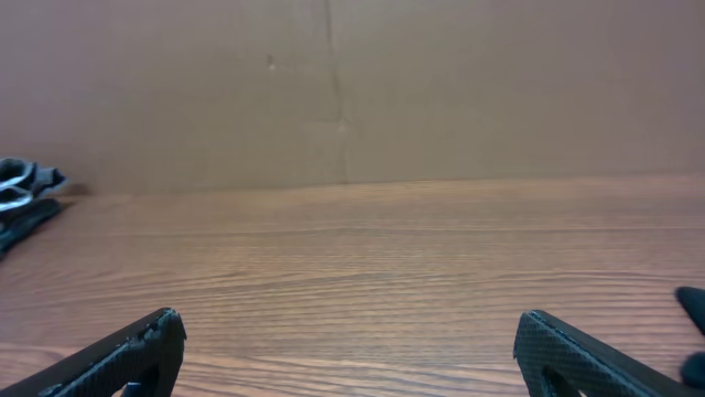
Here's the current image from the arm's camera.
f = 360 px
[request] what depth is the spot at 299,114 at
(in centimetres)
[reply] 60.2 centimetres
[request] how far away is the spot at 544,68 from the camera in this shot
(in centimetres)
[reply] 52.5 centimetres
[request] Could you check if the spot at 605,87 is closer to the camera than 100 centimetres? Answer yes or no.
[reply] yes
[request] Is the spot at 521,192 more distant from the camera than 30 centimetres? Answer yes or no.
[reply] yes
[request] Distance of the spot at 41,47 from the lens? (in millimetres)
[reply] 601 millimetres
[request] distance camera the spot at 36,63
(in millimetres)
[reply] 614 millimetres
